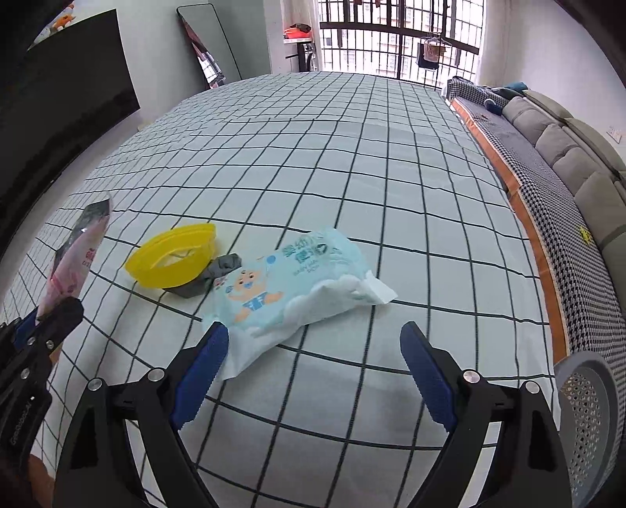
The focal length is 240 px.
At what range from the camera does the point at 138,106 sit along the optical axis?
908mm

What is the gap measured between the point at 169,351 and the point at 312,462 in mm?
116

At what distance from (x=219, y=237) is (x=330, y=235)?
10.5 centimetres

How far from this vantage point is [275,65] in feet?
5.109

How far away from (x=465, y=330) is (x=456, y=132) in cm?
36.6

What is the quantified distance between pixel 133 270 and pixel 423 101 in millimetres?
630

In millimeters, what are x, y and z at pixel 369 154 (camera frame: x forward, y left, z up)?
(262, -65, 134)

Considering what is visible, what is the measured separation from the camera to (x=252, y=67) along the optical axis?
4.907ft

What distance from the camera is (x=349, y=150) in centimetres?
26.9

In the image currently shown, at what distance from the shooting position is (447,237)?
0.598ft

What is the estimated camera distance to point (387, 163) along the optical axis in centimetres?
24.9

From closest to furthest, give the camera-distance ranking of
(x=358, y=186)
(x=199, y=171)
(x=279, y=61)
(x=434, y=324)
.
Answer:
(x=434, y=324) < (x=358, y=186) < (x=199, y=171) < (x=279, y=61)

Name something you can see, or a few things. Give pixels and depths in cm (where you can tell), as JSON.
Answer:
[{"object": "pale blue wipes packet", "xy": [294, 285], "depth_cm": 12.6}, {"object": "basket", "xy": [587, 414]}]

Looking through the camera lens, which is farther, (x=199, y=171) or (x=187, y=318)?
(x=199, y=171)

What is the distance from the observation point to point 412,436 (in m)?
0.102

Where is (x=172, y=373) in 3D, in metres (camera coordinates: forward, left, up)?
(0.069, 0.051, -0.039)

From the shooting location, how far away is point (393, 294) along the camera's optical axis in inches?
5.73

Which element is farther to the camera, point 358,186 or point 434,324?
point 358,186
